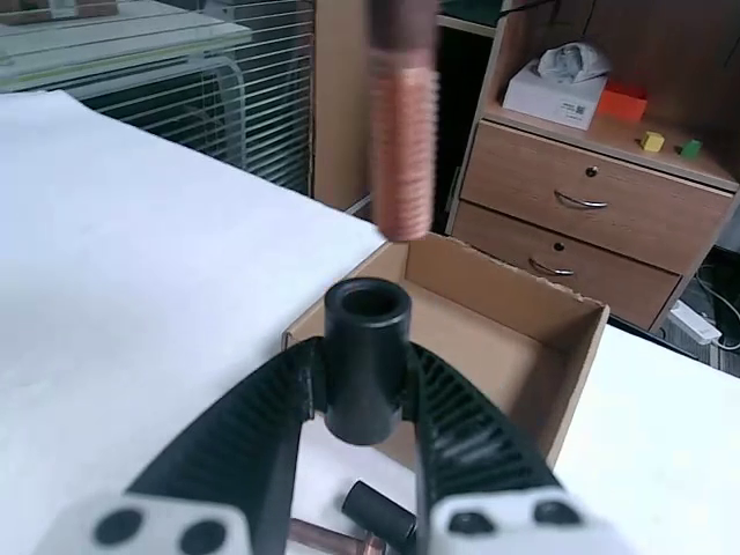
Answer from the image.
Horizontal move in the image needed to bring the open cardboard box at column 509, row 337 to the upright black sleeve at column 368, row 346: left.
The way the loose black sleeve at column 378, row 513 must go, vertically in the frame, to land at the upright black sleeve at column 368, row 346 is up.
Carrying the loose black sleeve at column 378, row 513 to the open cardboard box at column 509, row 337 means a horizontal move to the right in the frame.
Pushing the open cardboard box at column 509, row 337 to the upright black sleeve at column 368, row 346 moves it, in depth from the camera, closer
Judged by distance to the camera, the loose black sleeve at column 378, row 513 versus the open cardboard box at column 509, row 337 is closer.
